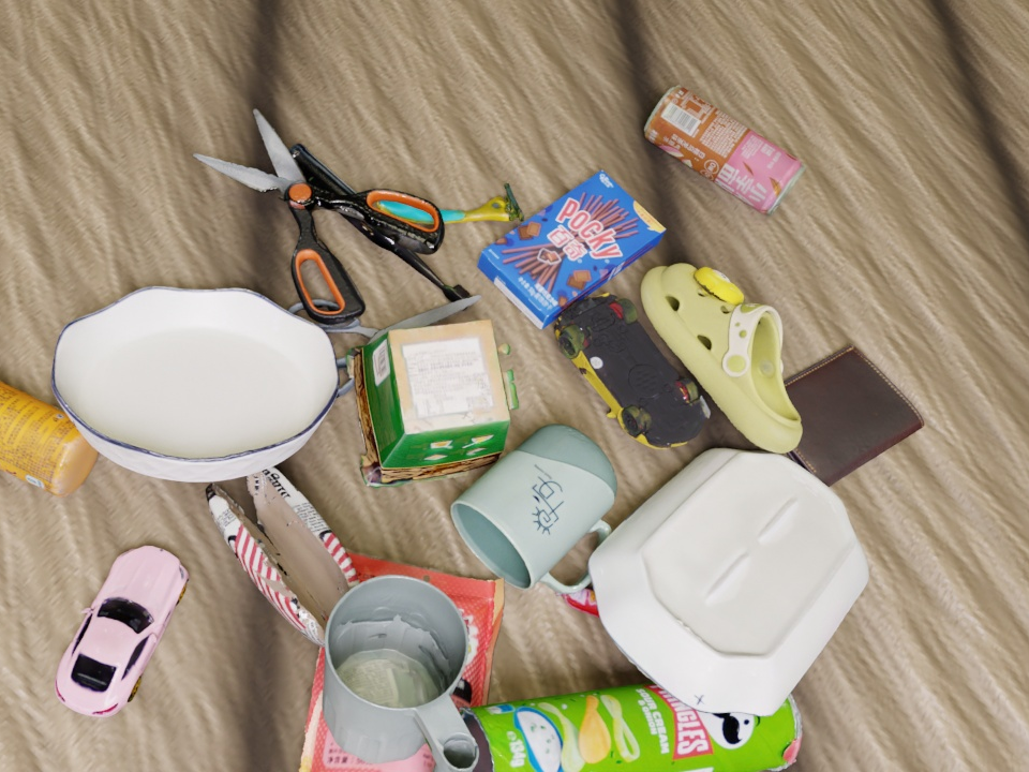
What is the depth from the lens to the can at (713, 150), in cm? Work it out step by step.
Edge pixels: (655, 106), (788, 190)
Actual size parallel to the image plane ≈ 15.0 cm
Apparent size = √((788 - 655)² + (190 - 106)²) = 157 px
Focal length ≈ 980 px
Depth = focal length · actual size / apparent size = 980 · 15.0 / 157 = 93.6 cm
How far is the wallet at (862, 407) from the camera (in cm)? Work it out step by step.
Edge pixels: (787, 454), (895, 386)
Actual size parallel to the image plane ≈ 10.9 cm
Apparent size = √((895 - 787)² + (454 - 386)²) = 128 px
Depth = focal length · actual size / apparent size = 980 · 10.9 / 128 = 83.5 cm
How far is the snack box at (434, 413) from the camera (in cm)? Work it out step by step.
Edge pixels: (355, 400), (517, 400)
Actual size parallel to the image plane ≈ 12.2 cm
Apparent size = 517 - 355 = 162 px
Depth = focal length · actual size / apparent size = 980 · 12.2 / 162 = 73.8 cm
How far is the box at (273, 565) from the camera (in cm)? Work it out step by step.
Edge pixels: (206, 489), (321, 643)
Actual size parallel to the image plane ≈ 13.4 cm
Apparent size = √((321 - 206)² + (643 - 489)²) = 192 px
Depth = focal length · actual size / apparent size = 980 · 13.4 / 192 = 68.4 cm
